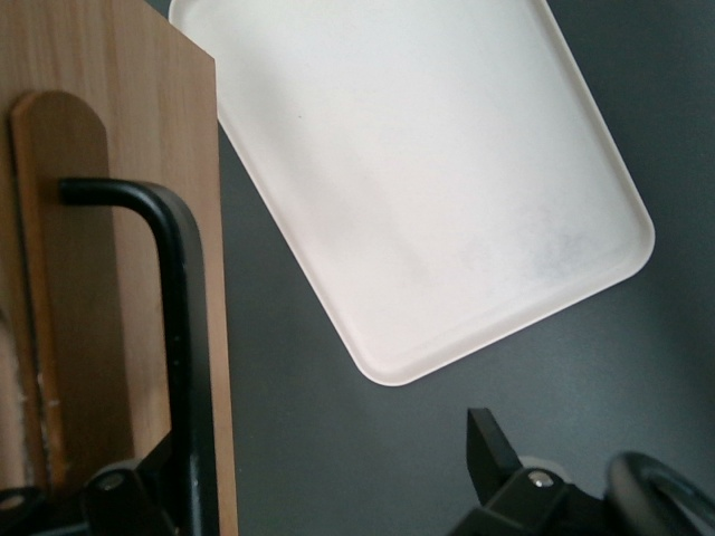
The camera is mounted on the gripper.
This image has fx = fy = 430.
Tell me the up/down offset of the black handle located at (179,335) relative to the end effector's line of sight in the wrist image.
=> Moving 42 mm up aligns it.
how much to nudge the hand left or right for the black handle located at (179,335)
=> 36 mm left.
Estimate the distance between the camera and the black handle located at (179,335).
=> Its depth is about 107 mm.
